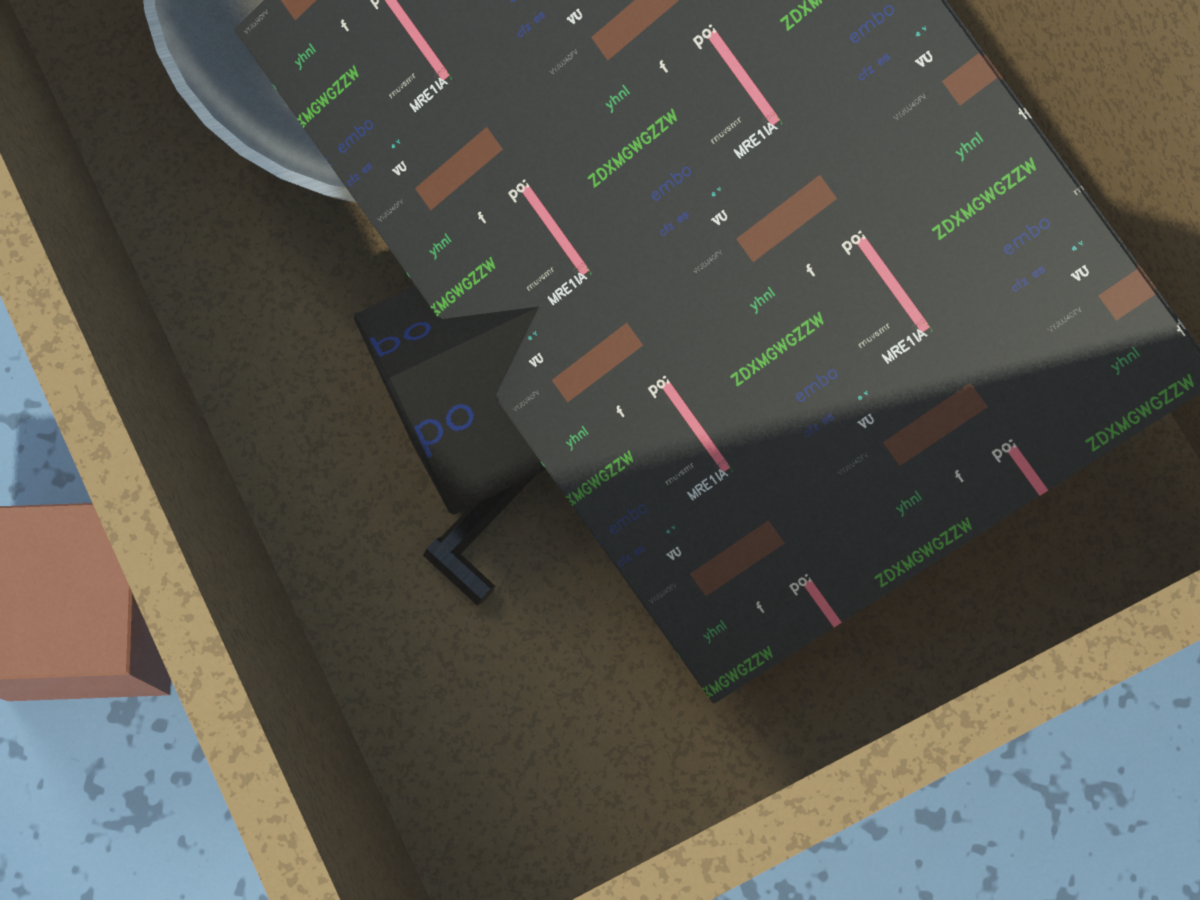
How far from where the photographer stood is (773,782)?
44.9cm

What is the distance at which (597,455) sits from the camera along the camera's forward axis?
1.390ft

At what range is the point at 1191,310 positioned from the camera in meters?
0.438

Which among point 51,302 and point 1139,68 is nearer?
point 51,302

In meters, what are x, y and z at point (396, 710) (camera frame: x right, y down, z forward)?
(-0.054, 0.069, 0.453)

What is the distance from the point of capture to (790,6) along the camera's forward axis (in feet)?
1.272

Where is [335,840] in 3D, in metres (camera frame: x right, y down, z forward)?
(-0.048, 0.071, 0.310)

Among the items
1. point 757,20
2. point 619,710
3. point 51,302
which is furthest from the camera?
point 619,710

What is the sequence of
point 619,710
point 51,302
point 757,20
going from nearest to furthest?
point 51,302 → point 757,20 → point 619,710

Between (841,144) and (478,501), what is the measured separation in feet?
0.431

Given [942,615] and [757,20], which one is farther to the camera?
[942,615]

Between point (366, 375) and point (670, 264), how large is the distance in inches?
4.31

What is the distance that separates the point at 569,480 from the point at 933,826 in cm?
13.3

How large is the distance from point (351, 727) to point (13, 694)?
3.43 inches

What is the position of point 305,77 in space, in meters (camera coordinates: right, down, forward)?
(-0.074, -0.093, 0.430)

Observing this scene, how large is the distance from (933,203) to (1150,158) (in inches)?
2.85

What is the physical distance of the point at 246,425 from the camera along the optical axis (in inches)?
18.63

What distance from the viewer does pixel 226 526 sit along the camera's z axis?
389 millimetres

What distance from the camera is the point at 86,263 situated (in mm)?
367

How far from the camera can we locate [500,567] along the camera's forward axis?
0.463m

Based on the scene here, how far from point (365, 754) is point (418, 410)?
0.312 feet

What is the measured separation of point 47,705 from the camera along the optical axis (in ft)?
1.496

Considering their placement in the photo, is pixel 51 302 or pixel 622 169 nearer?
pixel 51 302
